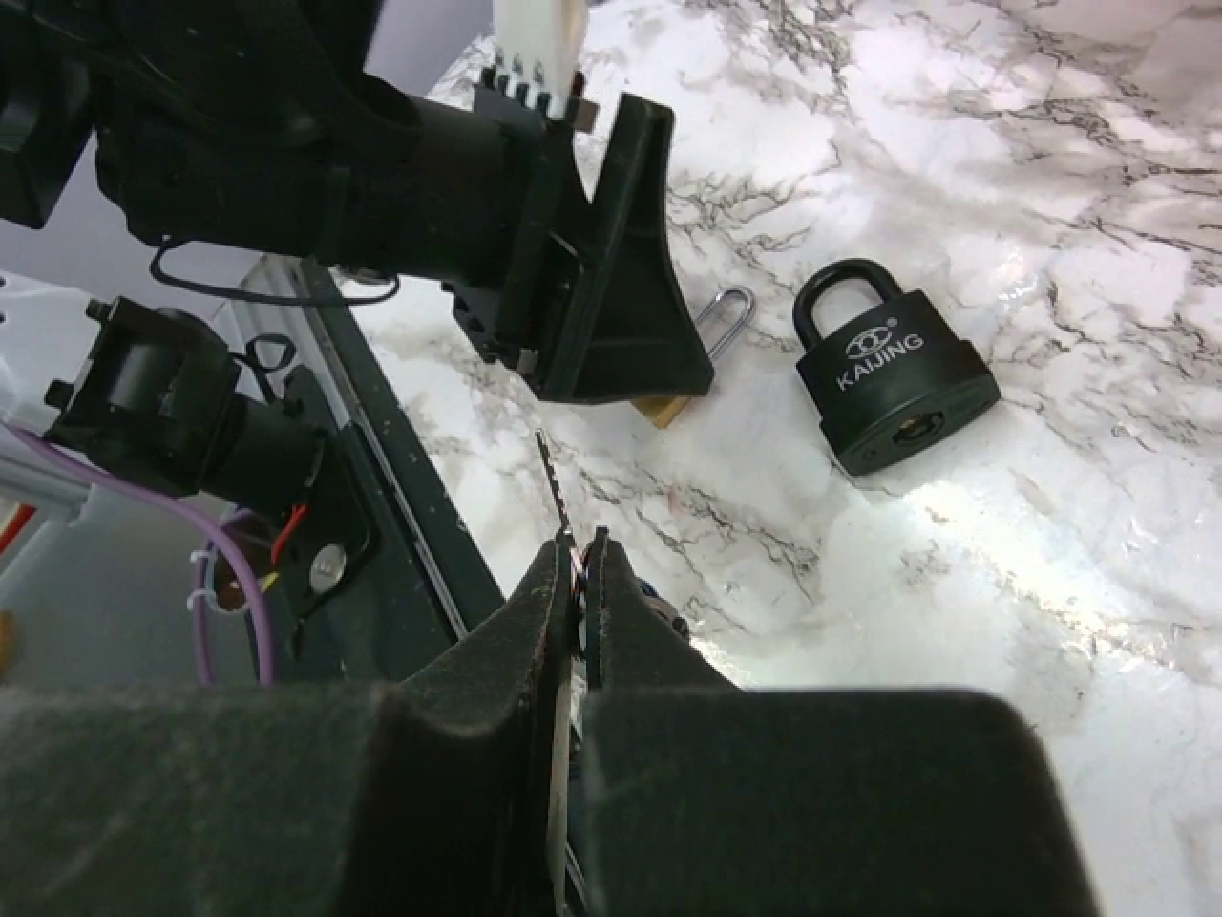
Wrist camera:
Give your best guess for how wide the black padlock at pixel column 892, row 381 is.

Roughly 5.1 centimeters.

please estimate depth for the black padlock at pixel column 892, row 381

25.2 centimeters from the camera.

